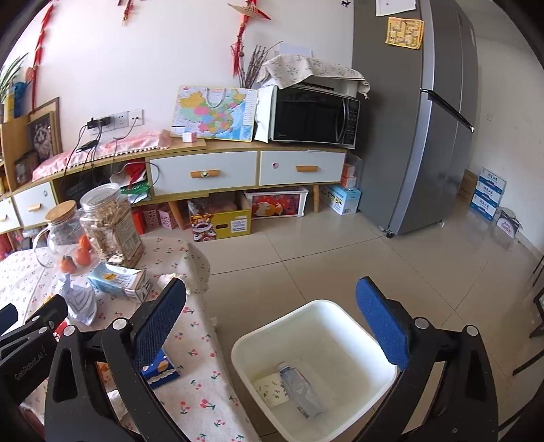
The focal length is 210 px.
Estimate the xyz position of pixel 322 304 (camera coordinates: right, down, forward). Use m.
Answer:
(0.098, 0.160, 0.377)

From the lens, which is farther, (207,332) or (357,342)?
(357,342)

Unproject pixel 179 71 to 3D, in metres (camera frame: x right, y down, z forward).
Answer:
(-0.475, -0.766, 0.786)

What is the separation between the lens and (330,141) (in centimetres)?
94.8

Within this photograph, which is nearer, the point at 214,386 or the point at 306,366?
the point at 214,386

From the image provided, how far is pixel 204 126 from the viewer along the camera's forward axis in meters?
0.922

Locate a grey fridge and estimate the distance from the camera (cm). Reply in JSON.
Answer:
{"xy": [425, 118], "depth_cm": 69.1}

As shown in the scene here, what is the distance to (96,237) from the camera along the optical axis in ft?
0.897

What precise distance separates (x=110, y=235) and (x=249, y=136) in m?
0.836

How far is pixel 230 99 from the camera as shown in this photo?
2.982ft

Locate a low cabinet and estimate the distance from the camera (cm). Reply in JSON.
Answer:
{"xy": [204, 173], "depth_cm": 84.7}

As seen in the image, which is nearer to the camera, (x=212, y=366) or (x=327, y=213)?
(x=212, y=366)

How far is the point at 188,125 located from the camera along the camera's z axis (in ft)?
2.968

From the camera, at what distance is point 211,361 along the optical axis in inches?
8.73

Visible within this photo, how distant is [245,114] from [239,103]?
70 mm

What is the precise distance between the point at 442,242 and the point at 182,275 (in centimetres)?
145.3

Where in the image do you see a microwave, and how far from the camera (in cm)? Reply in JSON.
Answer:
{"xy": [313, 115], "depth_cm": 84.1}

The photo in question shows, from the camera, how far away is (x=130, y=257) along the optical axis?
32.5 centimetres

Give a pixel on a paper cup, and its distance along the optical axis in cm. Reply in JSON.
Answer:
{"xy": [272, 391], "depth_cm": 37.4}

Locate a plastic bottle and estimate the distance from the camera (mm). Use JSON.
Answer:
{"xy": [299, 391], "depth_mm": 387}

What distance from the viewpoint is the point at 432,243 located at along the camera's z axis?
3.377 ft

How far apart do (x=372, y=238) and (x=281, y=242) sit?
50.3 centimetres
